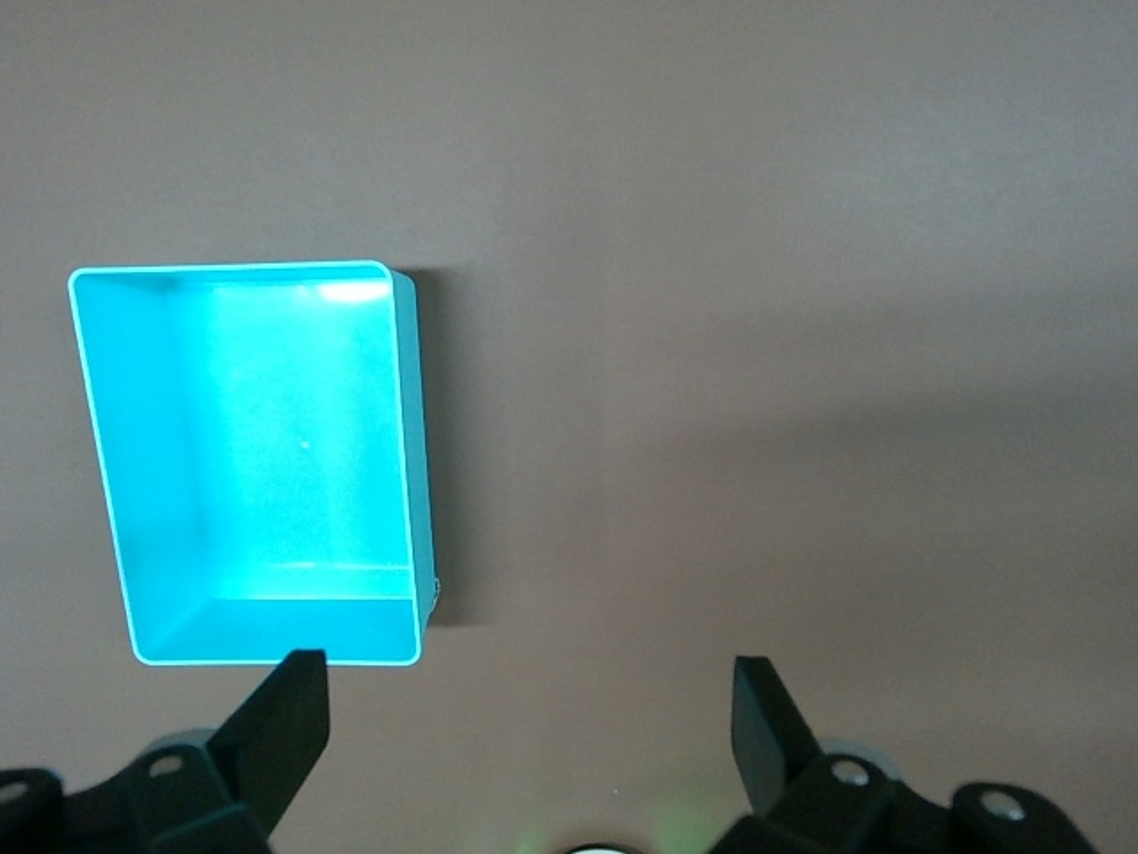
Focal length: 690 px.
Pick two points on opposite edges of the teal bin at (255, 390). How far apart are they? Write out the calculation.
Real size ≈ 24.7 cm
Opposite edges: (104, 476), (423, 454)
Size in the image = √((423 - 104)² + (476 - 454)²) = 320 px
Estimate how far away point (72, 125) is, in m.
0.569
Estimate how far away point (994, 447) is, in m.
0.612
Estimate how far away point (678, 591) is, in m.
0.649
